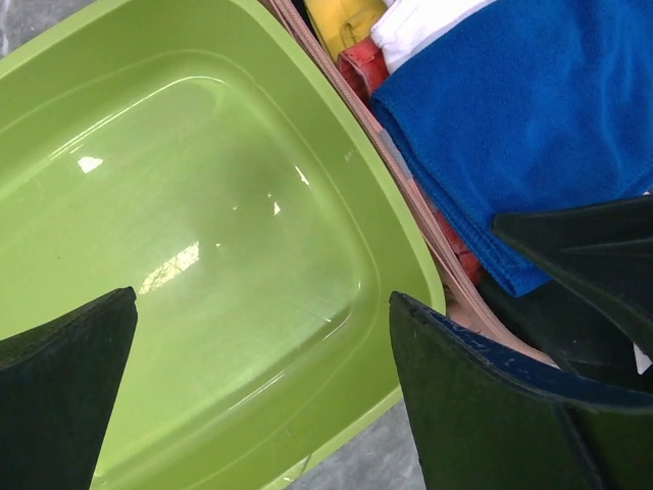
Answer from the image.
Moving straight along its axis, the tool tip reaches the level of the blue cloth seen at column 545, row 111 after 145 mm.
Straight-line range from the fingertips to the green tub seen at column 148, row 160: 199 mm.
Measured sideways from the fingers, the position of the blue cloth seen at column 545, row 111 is 161 mm right.
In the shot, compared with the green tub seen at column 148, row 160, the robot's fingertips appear lower.
